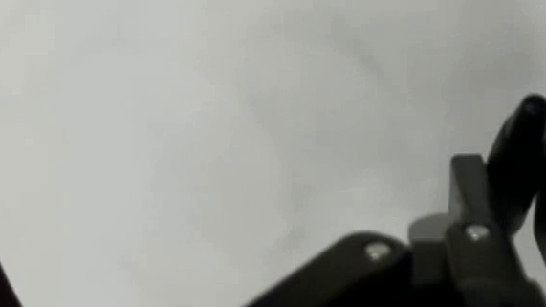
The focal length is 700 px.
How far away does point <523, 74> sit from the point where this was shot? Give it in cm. 35 centimeters.
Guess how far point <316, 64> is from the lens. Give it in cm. 39 centimeters.
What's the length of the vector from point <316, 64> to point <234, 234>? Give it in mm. 115 millimeters.
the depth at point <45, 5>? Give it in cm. 43 centimeters.
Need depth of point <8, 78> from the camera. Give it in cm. 45 centimeters.
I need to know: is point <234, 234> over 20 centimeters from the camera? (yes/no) Yes.
